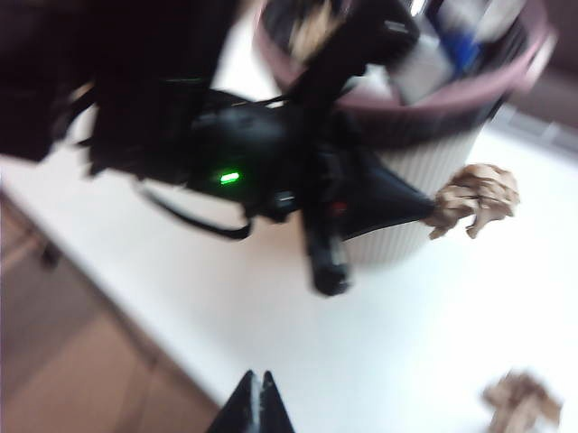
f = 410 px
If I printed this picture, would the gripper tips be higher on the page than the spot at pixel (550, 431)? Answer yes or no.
Yes

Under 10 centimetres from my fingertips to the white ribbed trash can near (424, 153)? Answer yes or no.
No

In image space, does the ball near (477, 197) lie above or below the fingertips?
Above

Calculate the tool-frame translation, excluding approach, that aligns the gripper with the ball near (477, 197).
12.5 centimetres to the right, 4.9 centimetres down

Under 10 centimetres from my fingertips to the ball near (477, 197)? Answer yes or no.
No

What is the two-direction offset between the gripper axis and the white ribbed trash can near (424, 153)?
11.3 centimetres to the right, 5.5 centimetres down

